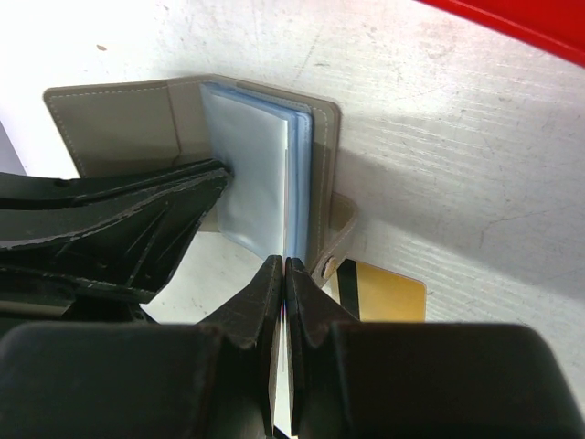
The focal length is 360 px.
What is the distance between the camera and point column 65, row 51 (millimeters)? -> 286 millimeters
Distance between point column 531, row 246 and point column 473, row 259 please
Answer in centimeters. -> 2.1 centimeters
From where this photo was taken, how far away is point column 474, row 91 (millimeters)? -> 112 millimeters
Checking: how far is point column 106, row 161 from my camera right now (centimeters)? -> 19.7 centimeters
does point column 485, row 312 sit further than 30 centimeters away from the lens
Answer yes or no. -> No
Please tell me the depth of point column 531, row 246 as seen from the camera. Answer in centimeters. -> 12.3 centimeters
